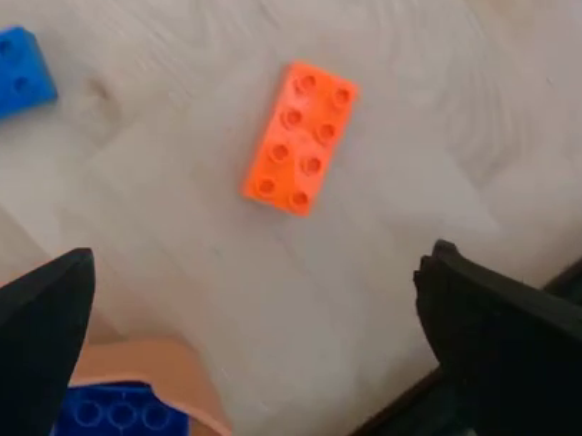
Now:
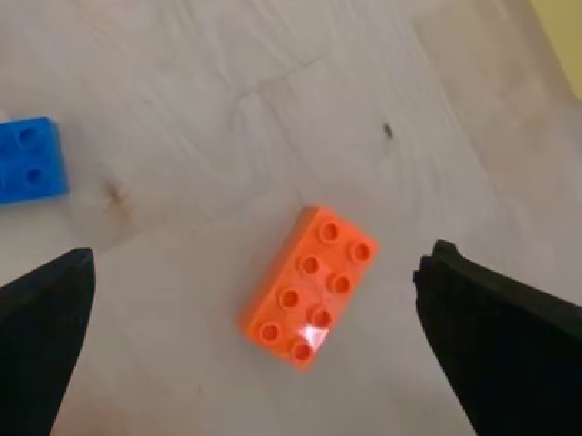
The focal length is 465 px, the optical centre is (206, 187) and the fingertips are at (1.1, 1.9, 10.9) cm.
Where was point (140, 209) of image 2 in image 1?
[128, 98]
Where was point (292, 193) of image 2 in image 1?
[268, 54]
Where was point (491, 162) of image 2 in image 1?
out of view
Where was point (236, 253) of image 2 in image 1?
[226, 123]
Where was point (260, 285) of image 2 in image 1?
[251, 145]
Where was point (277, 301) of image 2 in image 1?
[269, 156]
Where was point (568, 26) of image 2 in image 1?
out of view
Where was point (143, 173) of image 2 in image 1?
[123, 63]
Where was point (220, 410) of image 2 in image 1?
[236, 265]
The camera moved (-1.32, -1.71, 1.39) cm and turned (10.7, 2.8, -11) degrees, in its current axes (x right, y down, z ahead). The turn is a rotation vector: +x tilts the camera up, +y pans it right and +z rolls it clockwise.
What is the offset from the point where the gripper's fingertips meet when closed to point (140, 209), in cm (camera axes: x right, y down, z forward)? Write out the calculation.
In image 1: (128, 98)
Lens distortion: small
With the camera's turn undone = (128, 98) rotated by (-10.7, -2.8, 11) degrees = (116, 170)
Shift in y = 170 - 209 = -39 px
Pixels from centre = 170 - 187 = -17 px
Depth = (focal length · move down - pixels from centre · move ahead) / shift = (465 · (-1.71) - (-17) · 1.39) / (-39) = (-795.15 - (-23.63)) / (-39) = -771.52 / (-39) = 19.8 cm
Right of the camera = (x - centre x) · depth / focal length = (140 - 206) · 19.8 / 465 = -2.8 cm
Down from the camera = (y - centre y) · depth / focal length = (209 - 187) · 19.8 / 465 = 0.9 cm
Offset = (right, down, depth) - fingertips = (-2.8, 0.9, 19.8) - (1.1, 1.9, 10.9) = (-3.9, -1.0, 8.9) cm
Between the fingers? no
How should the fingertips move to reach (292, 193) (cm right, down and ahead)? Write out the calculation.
In image 1: (268, 54)
Lens distortion: small
With the camera's turn undone = (268, 54) rotated by (-10.7, -2.8, 11) degrees = (259, 156)
Shift in y = 156 - 193 = -37 px
Pixels from centre = 156 - 187 = -31 px
Depth = (focal length · move down - pixels from centre · move ahead) / shift = (465 · (-1.71) - (-31) · 1.39) / (-37) = (-795.15 - (-43.09)) / (-37) = -752.06 / (-37) = 20.3 cm
Right of the camera = (x - centre x) · depth / focal length = (292 - 206) · 20.3 / 465 = 3.8 cm
Down from the camera = (y - centre y) · depth / focal length = (193 - 187) · 20.3 / 465 = 0.3 cm
Offset = (right, down, depth) - fingertips = (3.8, 0.3, 20.3) - (1.1, 1.9, 10.9) = (2.7, -1.6, 9.4) cm
Between the fingers? no
